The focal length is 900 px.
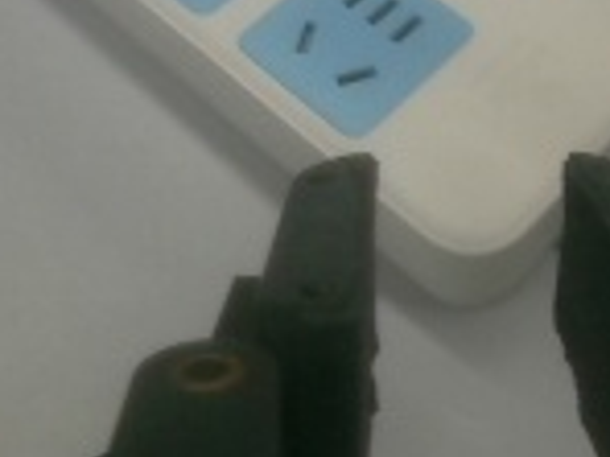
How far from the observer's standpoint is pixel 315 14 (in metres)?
0.175

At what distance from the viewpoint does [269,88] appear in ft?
0.557

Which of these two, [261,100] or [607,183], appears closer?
[607,183]

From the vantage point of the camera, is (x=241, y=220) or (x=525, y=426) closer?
(x=525, y=426)

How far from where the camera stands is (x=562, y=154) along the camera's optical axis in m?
0.156

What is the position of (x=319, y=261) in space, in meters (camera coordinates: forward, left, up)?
(0.082, -0.002, -0.003)

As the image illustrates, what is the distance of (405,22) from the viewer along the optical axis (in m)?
0.171

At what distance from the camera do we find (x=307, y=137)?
16.5cm

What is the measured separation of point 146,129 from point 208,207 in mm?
25

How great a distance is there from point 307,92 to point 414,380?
0.059 metres

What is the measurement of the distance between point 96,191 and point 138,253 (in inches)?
0.72

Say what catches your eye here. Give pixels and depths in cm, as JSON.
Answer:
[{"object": "power strip", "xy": [344, 2], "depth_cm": 17.5}]

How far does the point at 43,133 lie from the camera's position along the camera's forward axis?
0.208 meters

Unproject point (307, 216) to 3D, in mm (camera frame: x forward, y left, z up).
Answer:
(90, 0, 1)

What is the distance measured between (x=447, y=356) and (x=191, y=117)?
0.079 m

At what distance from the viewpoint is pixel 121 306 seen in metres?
0.188

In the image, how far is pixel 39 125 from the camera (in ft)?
0.685

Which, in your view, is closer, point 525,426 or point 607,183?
point 607,183
